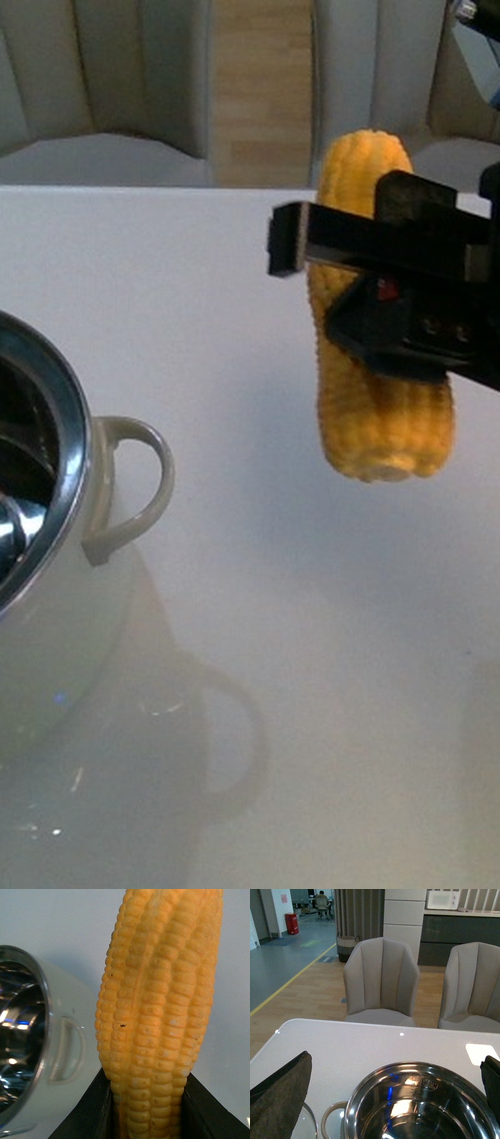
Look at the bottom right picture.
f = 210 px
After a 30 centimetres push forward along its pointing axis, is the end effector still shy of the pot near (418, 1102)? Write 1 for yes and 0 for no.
0
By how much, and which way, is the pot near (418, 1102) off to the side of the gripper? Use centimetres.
right: 7.5
